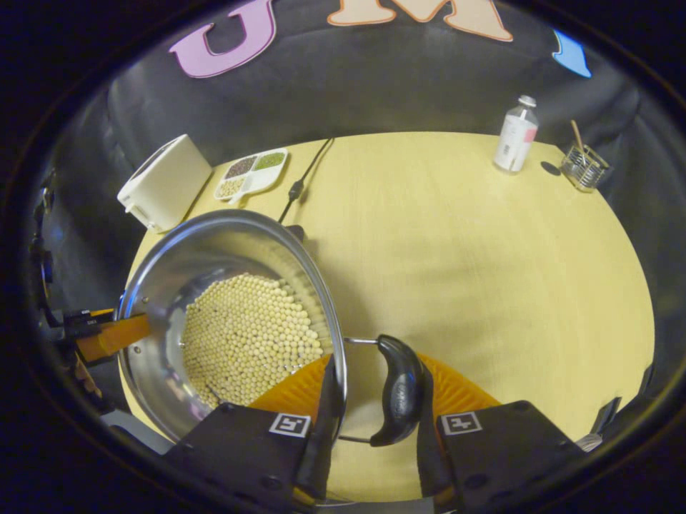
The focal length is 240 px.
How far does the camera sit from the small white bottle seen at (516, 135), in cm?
25.7 centimeters.
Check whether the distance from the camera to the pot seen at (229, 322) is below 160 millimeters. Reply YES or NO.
NO.
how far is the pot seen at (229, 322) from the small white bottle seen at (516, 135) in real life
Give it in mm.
531 millimeters.
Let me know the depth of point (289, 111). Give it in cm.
39.6 centimeters.
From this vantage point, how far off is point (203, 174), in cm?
46.0 centimeters.
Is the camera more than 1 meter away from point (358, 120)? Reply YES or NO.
NO.
